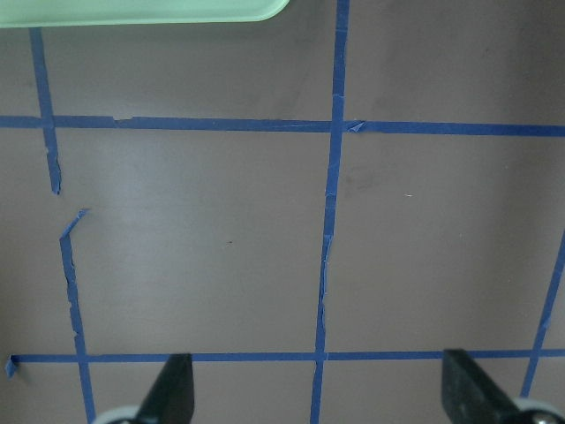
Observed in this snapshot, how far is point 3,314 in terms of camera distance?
1.299 ft

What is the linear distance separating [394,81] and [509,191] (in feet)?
0.51

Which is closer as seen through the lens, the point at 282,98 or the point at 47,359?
the point at 282,98

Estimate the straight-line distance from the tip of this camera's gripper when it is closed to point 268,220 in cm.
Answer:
22.7

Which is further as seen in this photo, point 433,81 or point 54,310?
point 54,310

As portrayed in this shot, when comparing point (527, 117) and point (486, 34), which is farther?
point (527, 117)

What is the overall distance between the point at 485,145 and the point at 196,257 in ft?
0.93

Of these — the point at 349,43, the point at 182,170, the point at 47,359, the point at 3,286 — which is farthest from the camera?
the point at 47,359

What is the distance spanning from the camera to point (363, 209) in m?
0.38

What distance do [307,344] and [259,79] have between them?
0.874ft

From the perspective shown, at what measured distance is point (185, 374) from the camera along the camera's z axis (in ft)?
0.44

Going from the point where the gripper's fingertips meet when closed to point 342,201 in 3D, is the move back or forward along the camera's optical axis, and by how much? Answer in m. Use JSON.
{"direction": "forward", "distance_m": 0.218}

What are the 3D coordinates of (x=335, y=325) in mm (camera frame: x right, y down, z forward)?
(53, 115, 421)

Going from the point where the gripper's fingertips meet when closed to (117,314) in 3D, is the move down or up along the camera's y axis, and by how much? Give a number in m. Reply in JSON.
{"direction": "down", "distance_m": 0.042}

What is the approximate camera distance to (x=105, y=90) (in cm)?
33.6

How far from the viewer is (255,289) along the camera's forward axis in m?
0.40

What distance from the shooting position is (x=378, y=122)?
0.36 metres

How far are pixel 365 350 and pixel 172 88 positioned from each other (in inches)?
12.56

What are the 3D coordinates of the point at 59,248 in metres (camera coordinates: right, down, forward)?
(-0.207, 0.032, 0.378)

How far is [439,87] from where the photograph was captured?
1.147 feet

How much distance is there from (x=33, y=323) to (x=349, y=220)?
32.4cm

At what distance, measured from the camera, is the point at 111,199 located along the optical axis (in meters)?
0.36

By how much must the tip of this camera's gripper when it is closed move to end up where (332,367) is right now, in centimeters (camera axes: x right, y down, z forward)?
(4.0, 10.6, 27.7)

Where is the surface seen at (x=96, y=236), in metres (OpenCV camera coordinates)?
(-0.172, 0.021, 0.376)

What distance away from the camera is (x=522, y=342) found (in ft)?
1.45

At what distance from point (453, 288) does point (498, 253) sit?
0.182 ft

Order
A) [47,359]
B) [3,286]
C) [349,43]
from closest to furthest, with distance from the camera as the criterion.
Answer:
[349,43] → [3,286] → [47,359]
